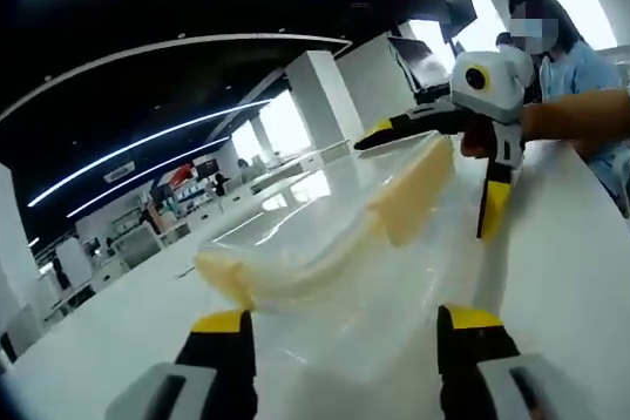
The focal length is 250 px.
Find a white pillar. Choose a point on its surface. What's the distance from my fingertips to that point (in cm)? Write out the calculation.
Where the fingertips would meet: at (337, 292), depth ~ 12.4 cm
White pillar: at (320, 96), depth ~ 416.9 cm
Ahead = object depth - fingertip depth = 416.9 - 12.4 = 404.5 cm
Right of the fingertips ~ -38.0 cm
Down from the fingertips ~ -184.2 cm
Distance = sqrt(ahead**2 + right**2 + down**2) = sqrt(404.5**2 + (-38.0)**2 + (-184.2)**2) = 446.1 cm
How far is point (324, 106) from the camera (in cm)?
420.2
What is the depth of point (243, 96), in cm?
482.2
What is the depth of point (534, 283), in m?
0.099
